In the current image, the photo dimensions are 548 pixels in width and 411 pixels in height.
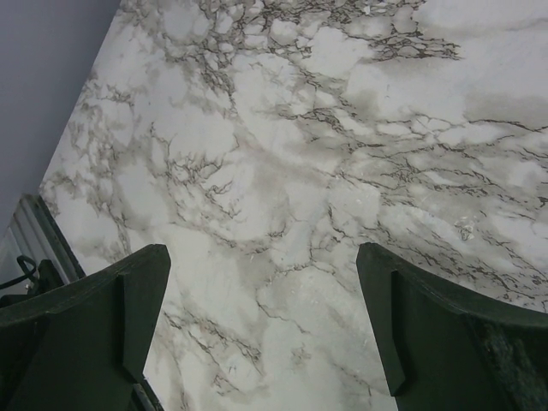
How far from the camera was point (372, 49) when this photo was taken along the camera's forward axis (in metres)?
0.26

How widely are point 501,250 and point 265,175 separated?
0.18m

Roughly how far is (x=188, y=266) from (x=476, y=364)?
298mm

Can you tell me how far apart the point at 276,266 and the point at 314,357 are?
73 millimetres

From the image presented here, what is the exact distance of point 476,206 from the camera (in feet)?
0.66

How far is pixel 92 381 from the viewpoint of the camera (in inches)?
3.44

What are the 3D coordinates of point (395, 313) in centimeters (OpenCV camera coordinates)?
(3.7, 3.3, 10.5)

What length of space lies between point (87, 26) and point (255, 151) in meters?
0.47

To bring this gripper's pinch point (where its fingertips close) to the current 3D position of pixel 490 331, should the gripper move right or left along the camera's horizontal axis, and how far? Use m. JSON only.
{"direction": "right", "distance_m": 0.044}

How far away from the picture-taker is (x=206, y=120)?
359 mm

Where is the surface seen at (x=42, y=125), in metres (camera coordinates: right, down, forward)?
(-0.411, -0.144, 0.583)

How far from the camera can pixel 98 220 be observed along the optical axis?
451mm

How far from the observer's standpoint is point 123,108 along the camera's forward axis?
1.538ft

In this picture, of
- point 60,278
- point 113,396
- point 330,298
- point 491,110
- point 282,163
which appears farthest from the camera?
point 60,278

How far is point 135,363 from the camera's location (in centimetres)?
11.3

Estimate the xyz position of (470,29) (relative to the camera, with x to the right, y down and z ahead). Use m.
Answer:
(0.129, -0.118, 0.221)

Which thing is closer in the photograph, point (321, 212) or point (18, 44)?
point (321, 212)

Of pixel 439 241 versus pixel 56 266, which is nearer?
pixel 439 241

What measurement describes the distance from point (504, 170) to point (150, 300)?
0.20 metres

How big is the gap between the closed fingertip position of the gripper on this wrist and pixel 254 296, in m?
0.14

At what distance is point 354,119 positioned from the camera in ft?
0.85

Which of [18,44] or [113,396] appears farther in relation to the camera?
[18,44]

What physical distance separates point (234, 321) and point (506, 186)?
22.3 cm

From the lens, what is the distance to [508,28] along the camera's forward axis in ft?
0.68

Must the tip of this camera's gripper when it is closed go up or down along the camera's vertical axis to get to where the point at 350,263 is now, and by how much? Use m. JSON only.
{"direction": "down", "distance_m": 0.020}

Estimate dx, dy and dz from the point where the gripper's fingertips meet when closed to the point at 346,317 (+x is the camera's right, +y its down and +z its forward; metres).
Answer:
(0.055, 0.056, 0.083)

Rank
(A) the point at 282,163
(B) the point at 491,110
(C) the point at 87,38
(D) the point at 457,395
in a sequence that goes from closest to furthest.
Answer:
(D) the point at 457,395
(B) the point at 491,110
(A) the point at 282,163
(C) the point at 87,38
